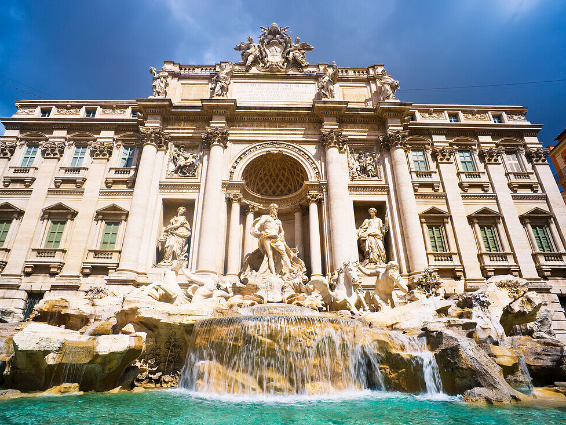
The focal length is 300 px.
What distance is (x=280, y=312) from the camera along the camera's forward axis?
35.5 ft

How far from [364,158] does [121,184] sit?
15.2 m

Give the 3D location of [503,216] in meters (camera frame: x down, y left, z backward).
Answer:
(0.24, -12.93, -18.31)

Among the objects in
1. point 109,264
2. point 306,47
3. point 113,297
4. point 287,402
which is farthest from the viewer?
point 306,47

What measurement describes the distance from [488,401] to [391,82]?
61.9 ft

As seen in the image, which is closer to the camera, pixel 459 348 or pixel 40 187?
pixel 459 348

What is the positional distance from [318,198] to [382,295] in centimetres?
693

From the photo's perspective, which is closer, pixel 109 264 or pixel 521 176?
pixel 109 264

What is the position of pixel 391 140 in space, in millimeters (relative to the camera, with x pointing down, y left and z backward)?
(-4432, -6645, -18850)

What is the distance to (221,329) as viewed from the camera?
318 inches

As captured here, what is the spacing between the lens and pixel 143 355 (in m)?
8.56

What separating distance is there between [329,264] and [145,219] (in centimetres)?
1034

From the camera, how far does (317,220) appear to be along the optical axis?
56.9ft

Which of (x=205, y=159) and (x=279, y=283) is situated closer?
(x=279, y=283)

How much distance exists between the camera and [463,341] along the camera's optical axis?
7.52m

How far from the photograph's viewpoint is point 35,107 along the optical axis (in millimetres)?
20194

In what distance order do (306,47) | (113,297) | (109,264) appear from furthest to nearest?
(306,47), (109,264), (113,297)

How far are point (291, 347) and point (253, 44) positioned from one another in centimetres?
2127

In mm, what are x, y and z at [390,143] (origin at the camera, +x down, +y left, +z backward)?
(-4272, -6637, -18928)

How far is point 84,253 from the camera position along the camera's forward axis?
15.9 metres

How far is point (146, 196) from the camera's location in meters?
16.6

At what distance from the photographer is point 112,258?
15666 millimetres

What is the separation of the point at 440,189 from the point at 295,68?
41.9 ft
